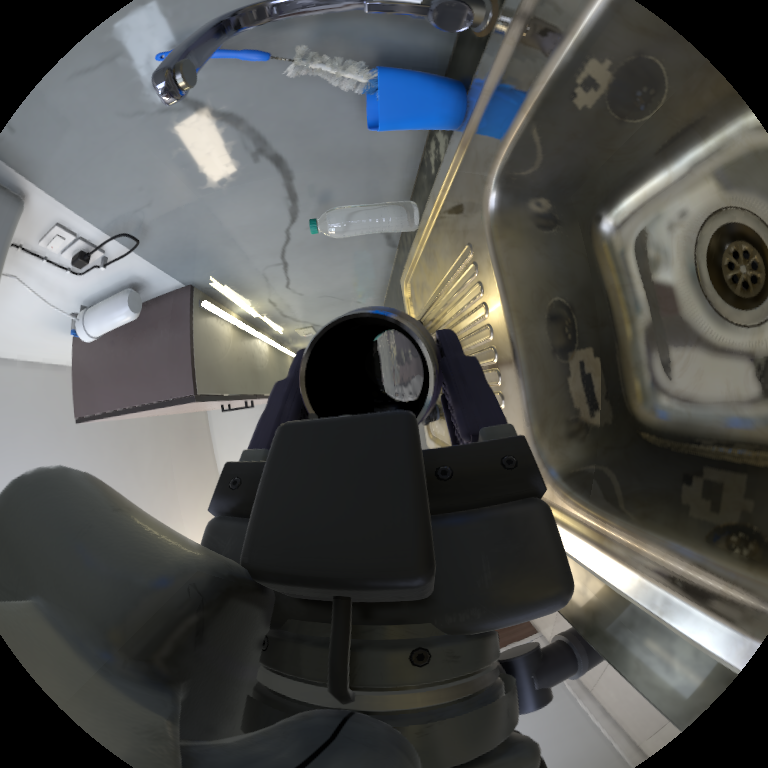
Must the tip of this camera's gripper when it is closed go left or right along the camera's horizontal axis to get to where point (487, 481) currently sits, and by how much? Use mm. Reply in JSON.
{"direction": "right", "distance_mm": 30}

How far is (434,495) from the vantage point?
62 millimetres

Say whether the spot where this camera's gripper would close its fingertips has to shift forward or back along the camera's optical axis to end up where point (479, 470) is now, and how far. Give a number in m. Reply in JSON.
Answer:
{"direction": "back", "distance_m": 0.092}

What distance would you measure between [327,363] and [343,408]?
0.091 feet

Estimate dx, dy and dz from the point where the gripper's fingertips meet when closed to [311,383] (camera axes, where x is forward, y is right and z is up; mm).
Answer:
(-49, -25, -14)

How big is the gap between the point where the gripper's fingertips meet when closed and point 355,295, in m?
0.92

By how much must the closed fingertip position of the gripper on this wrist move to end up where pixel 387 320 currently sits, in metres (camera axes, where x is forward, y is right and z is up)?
(-0.060, 0.005, 0.008)

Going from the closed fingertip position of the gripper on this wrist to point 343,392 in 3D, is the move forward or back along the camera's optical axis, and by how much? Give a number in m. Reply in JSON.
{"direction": "forward", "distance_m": 0.025}

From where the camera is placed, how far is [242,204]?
0.38 metres

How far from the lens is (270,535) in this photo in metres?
0.04

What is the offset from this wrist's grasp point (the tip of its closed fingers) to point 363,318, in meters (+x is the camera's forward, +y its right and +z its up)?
(-0.056, -0.004, 0.010)

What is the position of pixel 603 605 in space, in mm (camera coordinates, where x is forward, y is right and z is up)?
(113, 168, -170)

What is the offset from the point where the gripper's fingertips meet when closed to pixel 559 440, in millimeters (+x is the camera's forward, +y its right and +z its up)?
(82, 183, -72)

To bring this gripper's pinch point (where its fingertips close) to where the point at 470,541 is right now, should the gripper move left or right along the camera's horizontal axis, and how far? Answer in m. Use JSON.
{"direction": "right", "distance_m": 0.023}

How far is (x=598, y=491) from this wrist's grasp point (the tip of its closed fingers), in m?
0.21

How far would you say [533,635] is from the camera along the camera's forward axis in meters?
1.27

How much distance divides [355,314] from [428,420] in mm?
489

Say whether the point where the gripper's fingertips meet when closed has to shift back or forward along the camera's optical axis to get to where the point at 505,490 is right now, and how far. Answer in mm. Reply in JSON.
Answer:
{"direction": "back", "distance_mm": 98}

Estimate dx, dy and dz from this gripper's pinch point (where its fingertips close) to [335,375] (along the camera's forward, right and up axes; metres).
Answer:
(0.019, -0.027, -0.009)

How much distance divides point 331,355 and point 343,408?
0.105 feet
